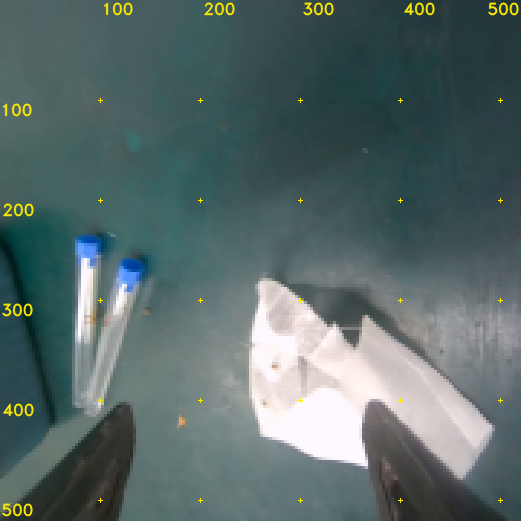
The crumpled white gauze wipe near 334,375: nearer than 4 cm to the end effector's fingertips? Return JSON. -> {"result": false}
